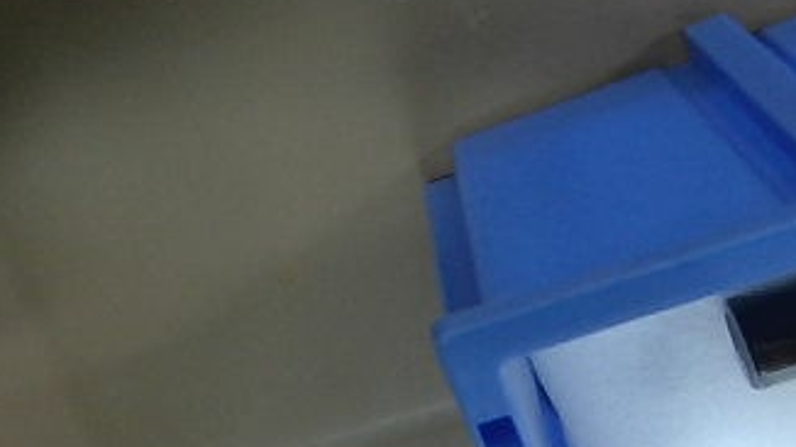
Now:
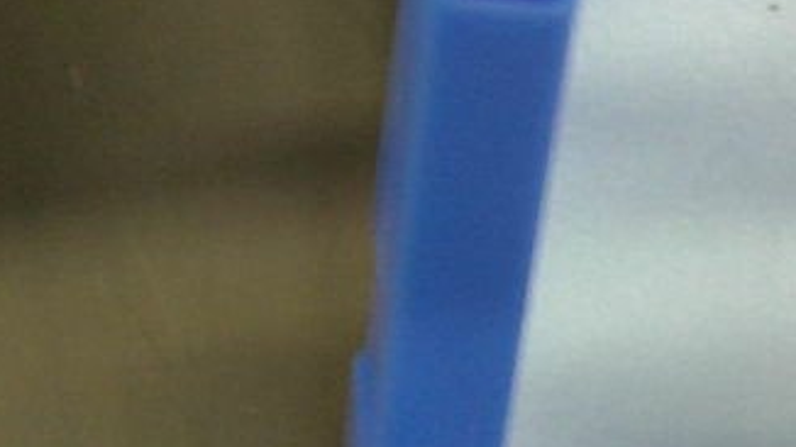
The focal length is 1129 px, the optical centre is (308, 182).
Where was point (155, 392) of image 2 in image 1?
out of view
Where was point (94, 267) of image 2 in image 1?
out of view
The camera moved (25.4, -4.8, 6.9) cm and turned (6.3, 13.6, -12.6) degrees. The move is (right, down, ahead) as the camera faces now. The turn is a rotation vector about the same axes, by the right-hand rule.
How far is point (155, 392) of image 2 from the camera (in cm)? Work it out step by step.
Match in image 1: out of view, so can't triangulate
Depth ≈ 32.7 cm
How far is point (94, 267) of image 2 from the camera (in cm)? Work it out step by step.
Match in image 1: out of view, so can't triangulate
Depth ≈ 31.4 cm
